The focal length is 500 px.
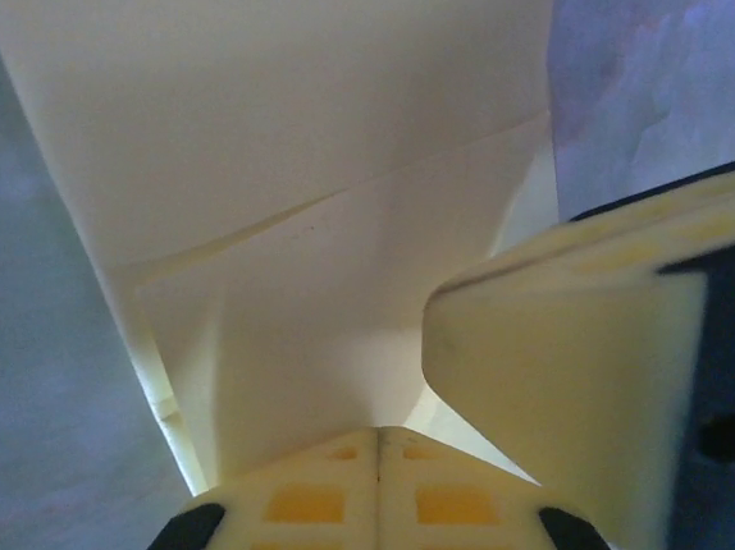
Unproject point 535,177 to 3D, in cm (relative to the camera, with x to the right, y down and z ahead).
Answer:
(3.9, -2.3, 11.5)

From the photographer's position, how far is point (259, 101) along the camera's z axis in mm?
72

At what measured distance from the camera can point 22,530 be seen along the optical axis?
62 millimetres

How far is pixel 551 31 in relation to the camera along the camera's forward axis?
11.1 cm

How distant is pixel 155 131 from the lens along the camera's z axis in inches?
2.53

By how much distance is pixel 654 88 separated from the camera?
0.144 m

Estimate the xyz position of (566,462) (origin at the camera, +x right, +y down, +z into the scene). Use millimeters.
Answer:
(25, 23, 62)

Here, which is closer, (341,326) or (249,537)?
(249,537)

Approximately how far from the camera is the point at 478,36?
0.097m

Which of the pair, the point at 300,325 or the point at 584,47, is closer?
the point at 300,325

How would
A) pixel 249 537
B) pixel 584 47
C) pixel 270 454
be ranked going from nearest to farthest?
pixel 249 537, pixel 270 454, pixel 584 47

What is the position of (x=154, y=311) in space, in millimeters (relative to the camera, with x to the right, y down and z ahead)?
(-28, 5, 67)

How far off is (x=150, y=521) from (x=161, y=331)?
27 mm

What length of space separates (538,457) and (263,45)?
2.68 inches

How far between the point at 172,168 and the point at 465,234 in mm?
59

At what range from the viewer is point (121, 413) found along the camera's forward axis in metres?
0.067

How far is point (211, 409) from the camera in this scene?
0.074m

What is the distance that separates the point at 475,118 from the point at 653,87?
8.0 centimetres

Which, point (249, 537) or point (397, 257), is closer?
point (249, 537)

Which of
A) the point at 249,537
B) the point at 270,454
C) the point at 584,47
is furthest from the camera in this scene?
the point at 584,47

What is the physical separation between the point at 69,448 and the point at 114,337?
15 mm

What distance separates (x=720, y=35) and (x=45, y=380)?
21.4 centimetres

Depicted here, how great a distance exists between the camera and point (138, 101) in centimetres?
6.2
